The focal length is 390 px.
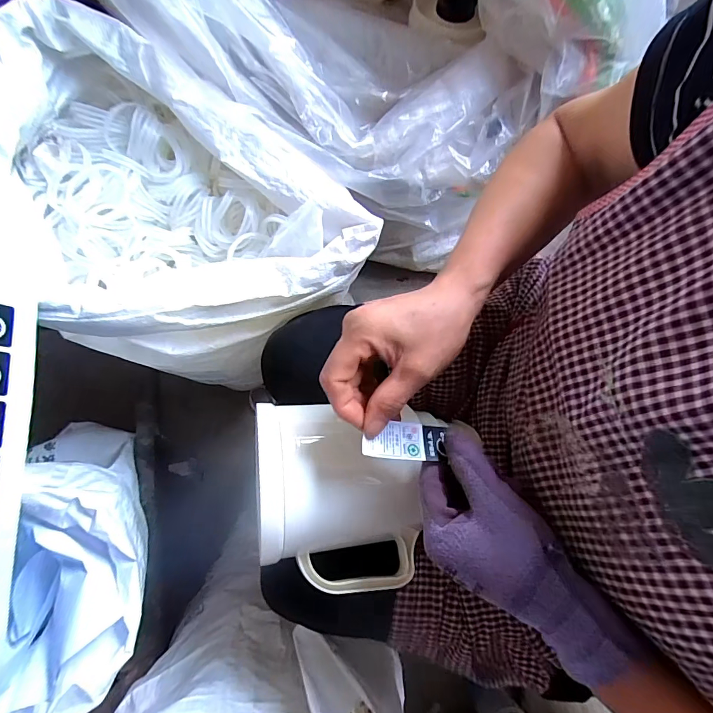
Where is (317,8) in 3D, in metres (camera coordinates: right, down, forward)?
(-0.050, -0.446, 0.501)

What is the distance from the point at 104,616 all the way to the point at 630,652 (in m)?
0.444

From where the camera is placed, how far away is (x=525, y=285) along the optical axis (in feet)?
1.336

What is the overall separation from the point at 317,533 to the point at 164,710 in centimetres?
23.1

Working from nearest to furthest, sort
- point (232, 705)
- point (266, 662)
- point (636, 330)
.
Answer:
point (636, 330) → point (232, 705) → point (266, 662)

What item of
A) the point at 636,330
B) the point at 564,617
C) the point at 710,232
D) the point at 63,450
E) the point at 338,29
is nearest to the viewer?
the point at 710,232

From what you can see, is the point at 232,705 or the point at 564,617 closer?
the point at 564,617

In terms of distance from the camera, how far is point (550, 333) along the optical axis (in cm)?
25.4

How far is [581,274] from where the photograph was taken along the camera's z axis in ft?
0.798

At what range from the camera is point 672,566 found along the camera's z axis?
0.610 feet

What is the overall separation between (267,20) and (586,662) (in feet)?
1.947

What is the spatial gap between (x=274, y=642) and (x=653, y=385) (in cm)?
49.0

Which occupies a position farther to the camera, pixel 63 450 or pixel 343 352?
pixel 63 450

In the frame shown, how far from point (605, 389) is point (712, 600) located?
99mm

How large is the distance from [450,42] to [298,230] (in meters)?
0.375

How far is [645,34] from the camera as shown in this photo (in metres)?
0.378

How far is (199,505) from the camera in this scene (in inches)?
28.41

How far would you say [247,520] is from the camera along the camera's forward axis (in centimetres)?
74.9

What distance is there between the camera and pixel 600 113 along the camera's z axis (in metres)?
0.287

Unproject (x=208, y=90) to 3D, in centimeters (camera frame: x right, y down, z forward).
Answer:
(-15.0, -27.0, 39.8)

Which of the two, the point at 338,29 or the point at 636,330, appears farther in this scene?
the point at 338,29

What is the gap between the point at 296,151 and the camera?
41.7 cm

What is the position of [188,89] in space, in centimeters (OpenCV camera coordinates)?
(-16.9, -26.8, 39.3)
